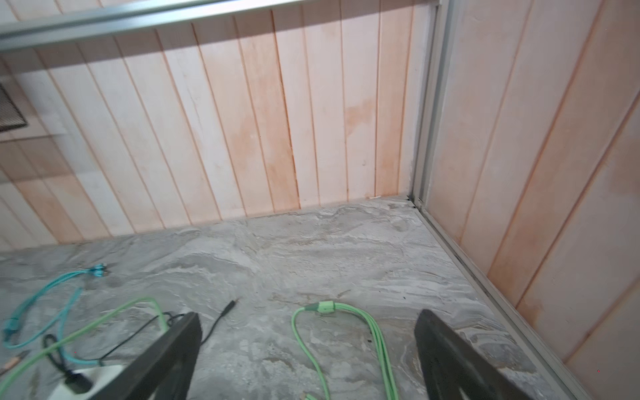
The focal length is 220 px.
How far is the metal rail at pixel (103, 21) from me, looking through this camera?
~356 millimeters
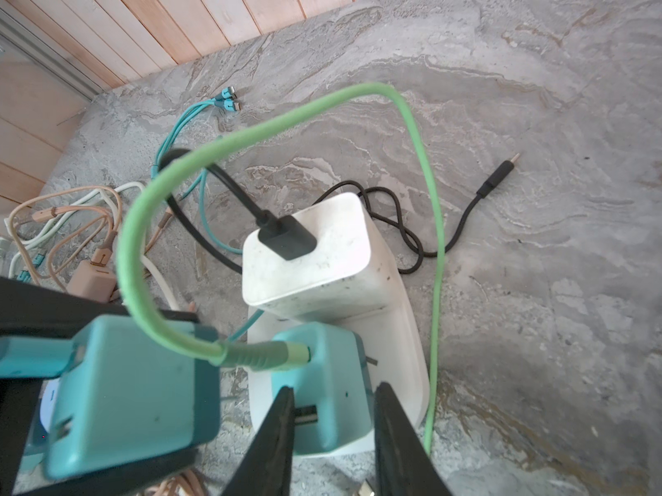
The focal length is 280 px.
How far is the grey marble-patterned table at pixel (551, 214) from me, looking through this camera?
~152 millimeters
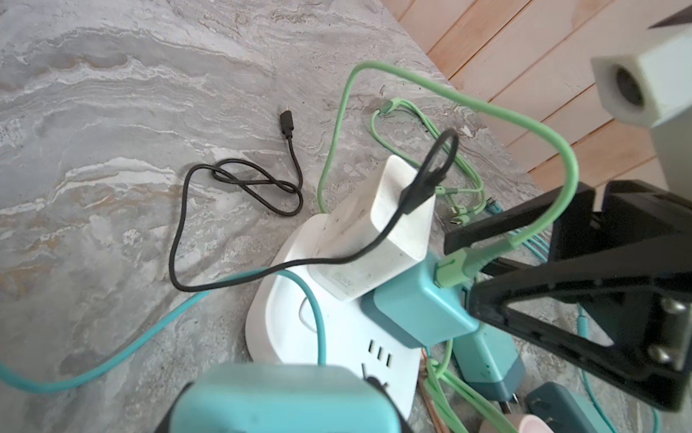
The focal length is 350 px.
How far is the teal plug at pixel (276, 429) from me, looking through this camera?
~60 millimeters
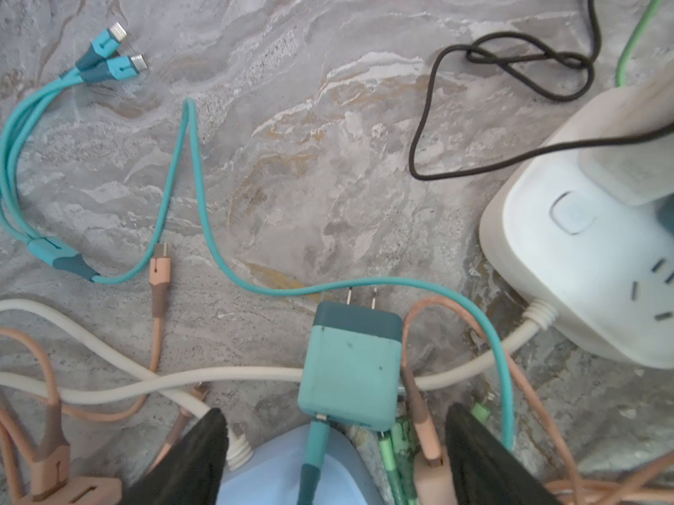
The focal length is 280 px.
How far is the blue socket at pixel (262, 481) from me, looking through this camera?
~118 millimeters
